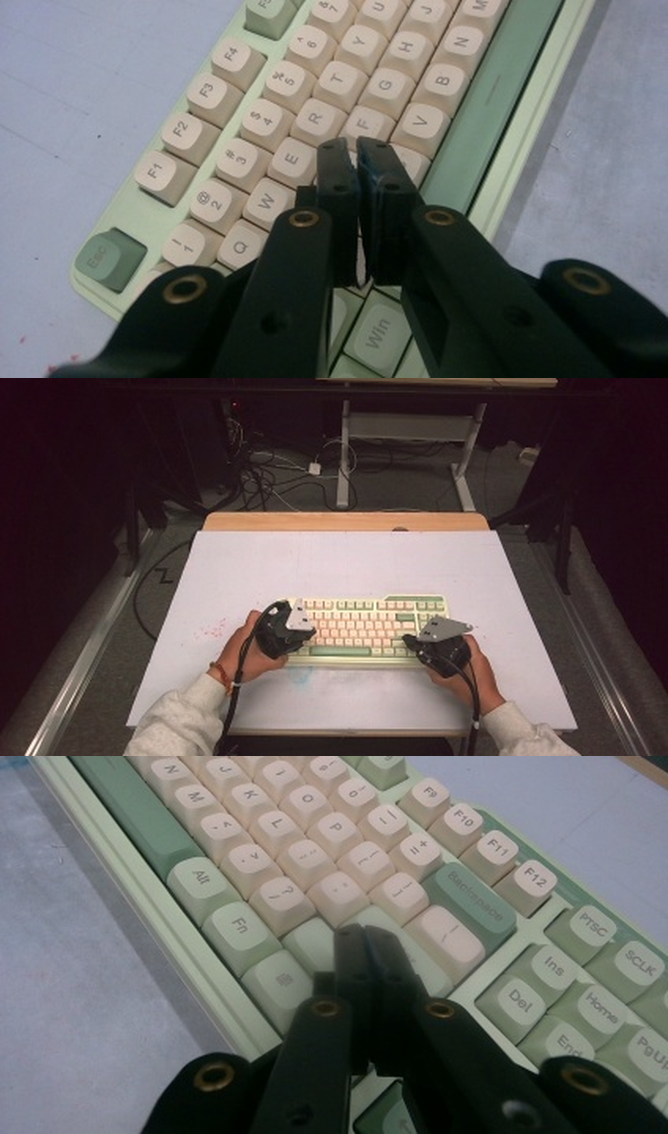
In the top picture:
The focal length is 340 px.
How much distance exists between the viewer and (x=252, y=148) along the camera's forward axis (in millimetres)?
131

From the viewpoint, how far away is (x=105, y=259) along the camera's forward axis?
125 millimetres

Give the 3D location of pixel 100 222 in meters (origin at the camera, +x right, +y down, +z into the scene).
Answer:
(-0.097, 0.014, 0.141)

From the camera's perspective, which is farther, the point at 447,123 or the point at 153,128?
the point at 153,128

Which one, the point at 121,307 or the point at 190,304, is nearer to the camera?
the point at 190,304

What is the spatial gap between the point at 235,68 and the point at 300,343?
0.123m

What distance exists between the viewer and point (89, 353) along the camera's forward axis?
0.156 meters

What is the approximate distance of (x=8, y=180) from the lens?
0.199m

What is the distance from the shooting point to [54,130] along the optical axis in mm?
204

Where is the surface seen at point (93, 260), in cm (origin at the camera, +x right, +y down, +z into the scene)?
(-8.9, 2.6, 12.5)

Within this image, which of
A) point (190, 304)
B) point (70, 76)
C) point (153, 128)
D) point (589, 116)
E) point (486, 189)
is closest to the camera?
point (190, 304)

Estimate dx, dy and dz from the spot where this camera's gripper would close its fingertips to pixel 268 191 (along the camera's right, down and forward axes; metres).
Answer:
(-0.029, 0.005, 0.020)

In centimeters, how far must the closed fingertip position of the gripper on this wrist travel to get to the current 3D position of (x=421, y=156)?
3.0

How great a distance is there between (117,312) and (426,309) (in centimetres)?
11.8

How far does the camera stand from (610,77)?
14.6cm

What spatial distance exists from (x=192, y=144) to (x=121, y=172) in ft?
0.255

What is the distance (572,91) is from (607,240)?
0.065 meters

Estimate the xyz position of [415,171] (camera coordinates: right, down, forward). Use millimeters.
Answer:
(28, -7, 120)

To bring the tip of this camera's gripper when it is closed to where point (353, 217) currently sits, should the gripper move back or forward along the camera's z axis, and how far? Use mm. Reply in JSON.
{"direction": "back", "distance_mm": 24}

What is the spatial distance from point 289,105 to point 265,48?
0.114 feet

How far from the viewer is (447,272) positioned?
6.2cm

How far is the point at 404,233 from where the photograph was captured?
3.34 inches

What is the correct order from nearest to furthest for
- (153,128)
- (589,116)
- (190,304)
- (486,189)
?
(190,304) → (486,189) → (589,116) → (153,128)

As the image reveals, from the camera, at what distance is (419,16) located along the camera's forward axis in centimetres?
13.9

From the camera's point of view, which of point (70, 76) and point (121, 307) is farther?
point (70, 76)

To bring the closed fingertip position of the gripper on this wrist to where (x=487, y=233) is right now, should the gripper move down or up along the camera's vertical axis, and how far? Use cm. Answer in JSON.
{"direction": "down", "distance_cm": 2.0}
